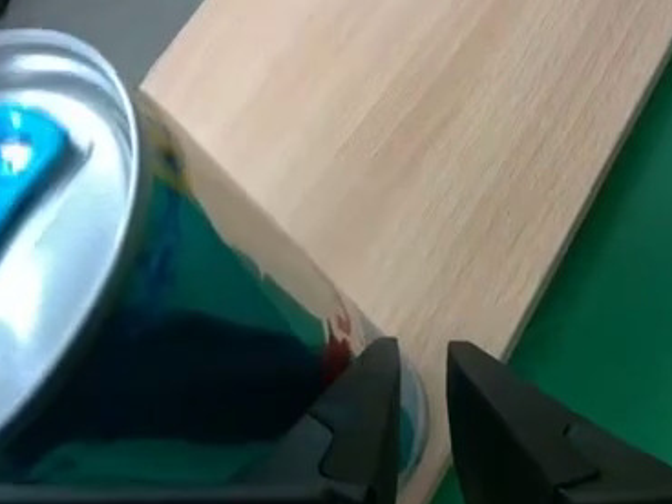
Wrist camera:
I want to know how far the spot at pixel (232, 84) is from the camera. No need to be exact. 0.25 m
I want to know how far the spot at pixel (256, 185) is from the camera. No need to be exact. 0.22 m
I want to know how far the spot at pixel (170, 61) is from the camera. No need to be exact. 0.27 m
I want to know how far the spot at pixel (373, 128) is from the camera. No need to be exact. 0.22 m
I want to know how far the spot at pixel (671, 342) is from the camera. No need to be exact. 0.19 m
